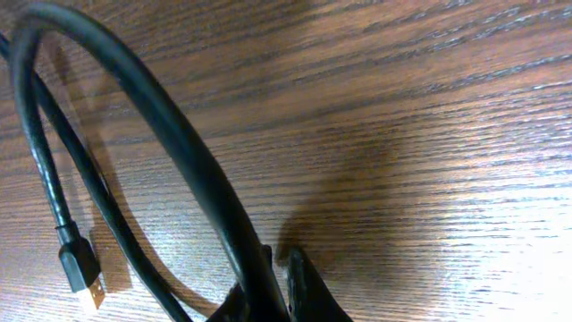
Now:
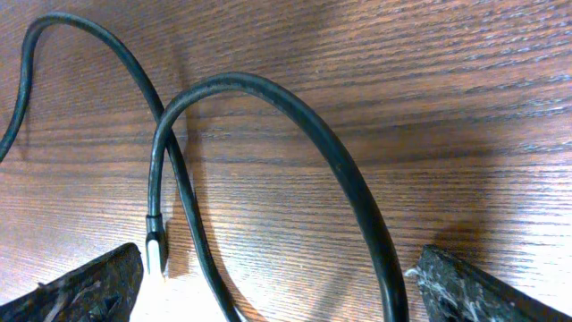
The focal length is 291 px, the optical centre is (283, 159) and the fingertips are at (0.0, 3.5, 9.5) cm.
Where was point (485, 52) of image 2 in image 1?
out of view
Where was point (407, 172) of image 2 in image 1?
[315, 129]
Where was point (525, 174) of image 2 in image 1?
[431, 117]
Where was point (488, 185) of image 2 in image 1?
[396, 134]
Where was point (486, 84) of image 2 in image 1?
[383, 19]
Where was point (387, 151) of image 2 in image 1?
[289, 109]
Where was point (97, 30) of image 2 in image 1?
out of view
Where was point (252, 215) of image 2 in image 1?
[165, 198]
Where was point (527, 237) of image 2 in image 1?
[439, 186]
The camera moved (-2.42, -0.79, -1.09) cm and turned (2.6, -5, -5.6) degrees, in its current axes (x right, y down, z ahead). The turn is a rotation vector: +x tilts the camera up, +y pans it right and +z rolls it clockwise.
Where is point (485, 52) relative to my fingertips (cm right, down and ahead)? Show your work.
Same point in image 1: out of view, so can't triangulate
Estimated depth ≈ 8.4 cm
Right of the camera = (x - centre x) · depth / focal length = (485 - 283) · 8.4 / 291 = 5.8 cm
Down from the camera = (y - centre y) · depth / focal length = (52 - 159) · 8.4 / 291 = -3.1 cm
From the fingertips = (right, down, depth) - fingertips = (5.8, -3.1, 8.4) - (0.0, 3.5, 9.5) = (5.8, -6.6, -1.1) cm
Between the fingers? no
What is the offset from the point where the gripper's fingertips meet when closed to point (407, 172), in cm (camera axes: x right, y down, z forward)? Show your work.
Same point in image 1: (315, 129)
Lens distortion: small
Without the rotation = (315, 129) rotated by (-2.6, 5, 5.6) degrees = (343, 146)
Shift in x = 343 - 407 = -64 px
Pixels from centre = 343 - 283 = 60 px
Depth = (focal length · move right - pixels from centre · move ahead) / shift = (291 · (-2.42) - 60 · (-1.09)) / (-64) = (-704.22 - (-65.4)) / (-64) = -638.82 / (-64) = 10.0 cm
Right of the camera = (x - centre x) · depth / focal length = (407 - 283) · 10.0 / 291 = 4.3 cm
Down from the camera = (y - centre y) · depth / focal length = (172 - 159) · 10.0 / 291 = 0.4 cm
From the fingertips = (right, down, depth) - fingertips = (4.3, 0.4, 10.0) - (0.0, 3.5, 9.5) = (4.3, -3.1, 0.5) cm
Between the fingers? no
